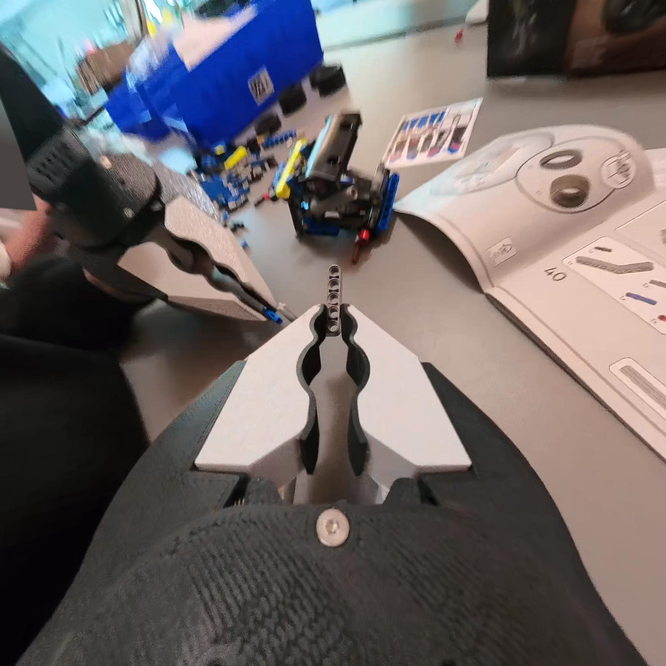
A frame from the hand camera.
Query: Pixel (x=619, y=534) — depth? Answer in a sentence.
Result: The camera is 10.2 cm from pixel (x=619, y=534).
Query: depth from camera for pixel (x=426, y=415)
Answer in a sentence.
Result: The camera is 7.6 cm from pixel (x=426, y=415).
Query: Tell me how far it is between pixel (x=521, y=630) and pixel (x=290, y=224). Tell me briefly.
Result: About 30.6 cm.
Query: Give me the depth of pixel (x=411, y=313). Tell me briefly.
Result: About 18.3 cm from the camera.
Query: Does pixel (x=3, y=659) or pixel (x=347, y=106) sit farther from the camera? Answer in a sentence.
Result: Pixel (x=347, y=106) sits farther back.
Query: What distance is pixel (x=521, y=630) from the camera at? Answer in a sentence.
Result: Pixel (x=521, y=630) sits about 3.9 cm away.
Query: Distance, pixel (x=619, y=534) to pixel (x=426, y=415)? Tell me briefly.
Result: approx 9.8 cm
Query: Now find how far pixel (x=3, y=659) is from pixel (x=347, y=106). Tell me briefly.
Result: Straight line: 53.2 cm.
